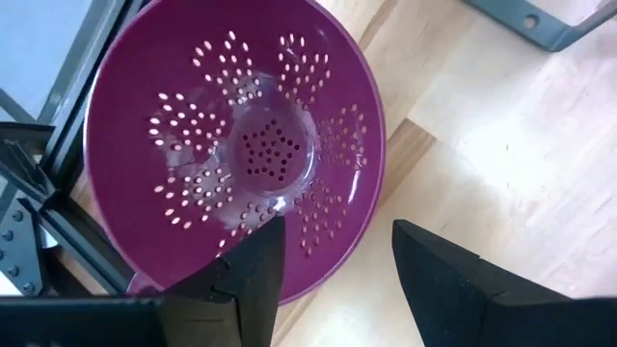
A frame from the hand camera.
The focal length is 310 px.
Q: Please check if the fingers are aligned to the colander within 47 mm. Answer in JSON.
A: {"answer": false}
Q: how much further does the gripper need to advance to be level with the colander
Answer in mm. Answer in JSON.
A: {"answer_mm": 98}
